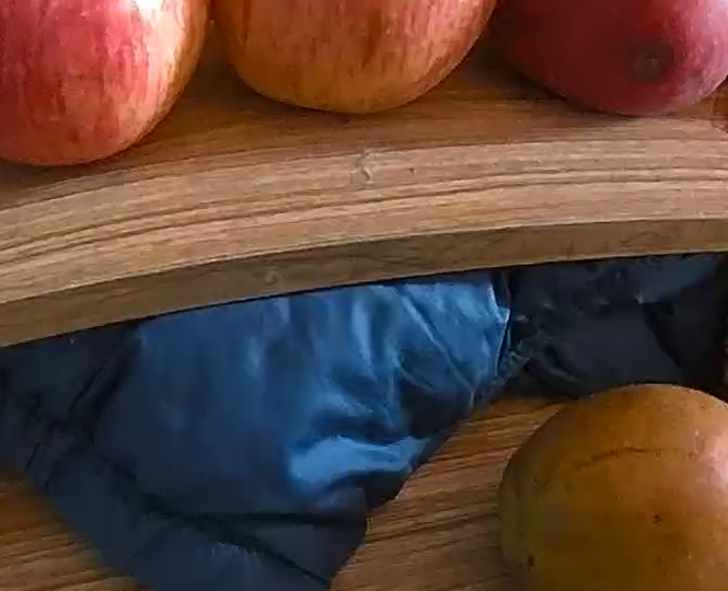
What's the z-distance of the spot at pixel (129, 582) from the camera? I need it in cm. Round it. Digits only. 18
Does this frame include the blue jacket? yes
Distance of the spot at pixel (165, 413) from the lens? I need it in cm. Round it. Digits only. 16
Where in the image do you see a brown pear, and how far from the camera (in cm)? If it isn't there, say "can't see it". (646, 510), 15 cm
